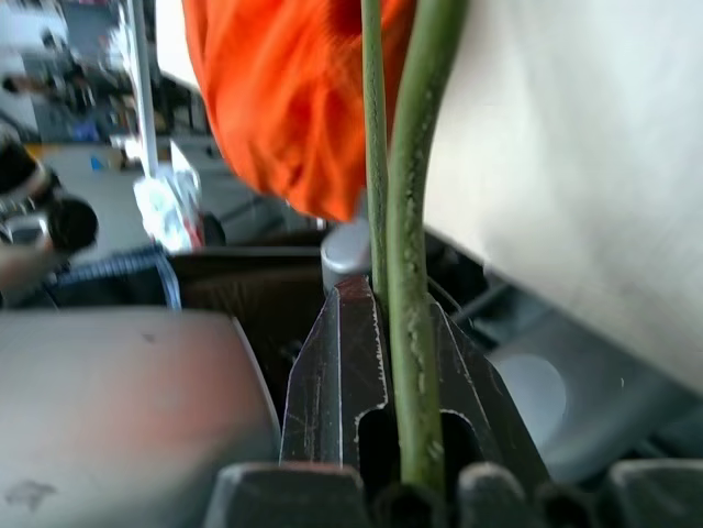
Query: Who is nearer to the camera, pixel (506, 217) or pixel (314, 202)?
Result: pixel (506, 217)
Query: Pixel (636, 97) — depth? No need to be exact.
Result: 13 cm
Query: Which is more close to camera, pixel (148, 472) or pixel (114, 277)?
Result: pixel (148, 472)
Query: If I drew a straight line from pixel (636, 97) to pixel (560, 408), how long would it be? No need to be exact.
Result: 19 cm
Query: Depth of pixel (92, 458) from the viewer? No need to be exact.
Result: 21 cm
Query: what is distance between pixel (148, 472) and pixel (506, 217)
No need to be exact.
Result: 21 cm
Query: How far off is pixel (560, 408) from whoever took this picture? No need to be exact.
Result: 25 cm
